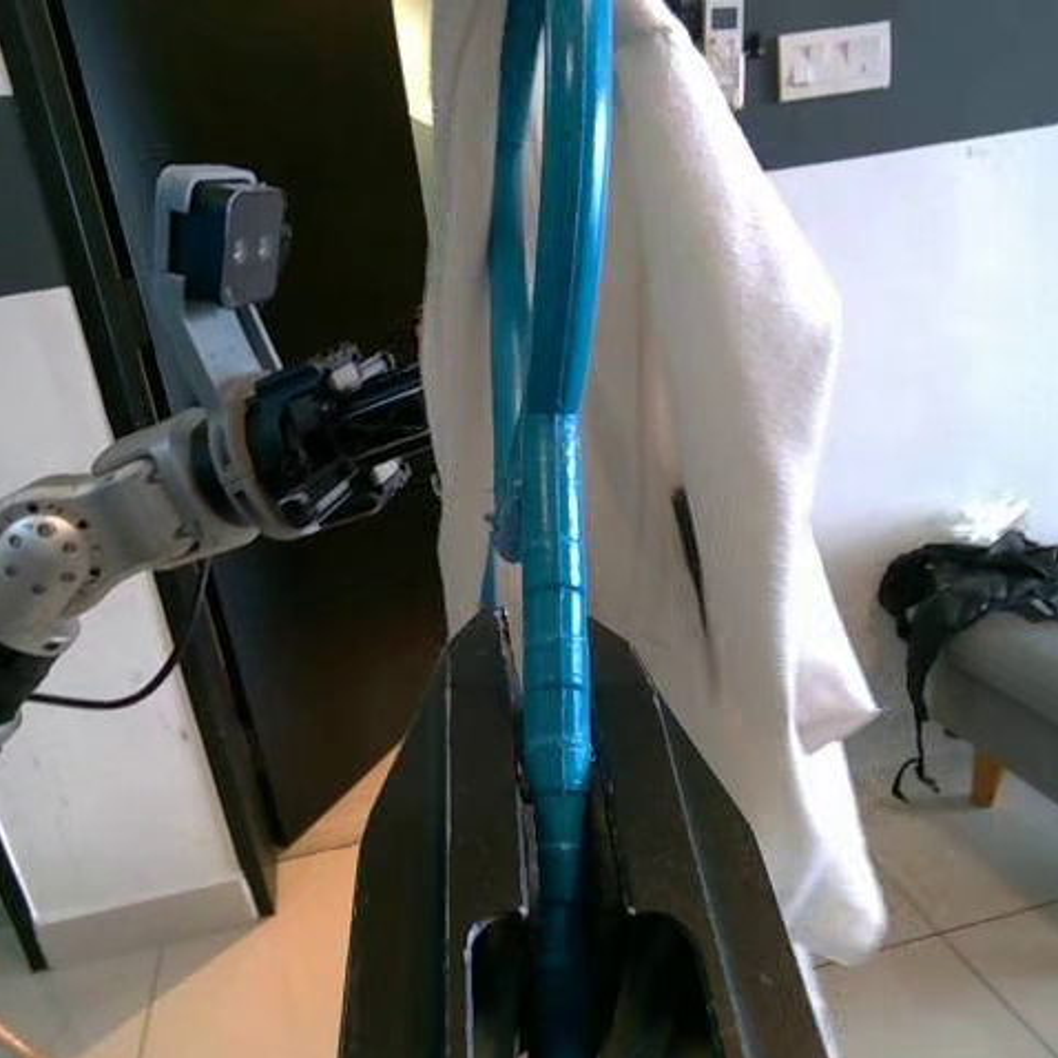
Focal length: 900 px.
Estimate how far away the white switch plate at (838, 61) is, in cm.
112.7
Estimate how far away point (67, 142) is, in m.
0.986
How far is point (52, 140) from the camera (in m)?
0.980
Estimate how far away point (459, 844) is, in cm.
6.7
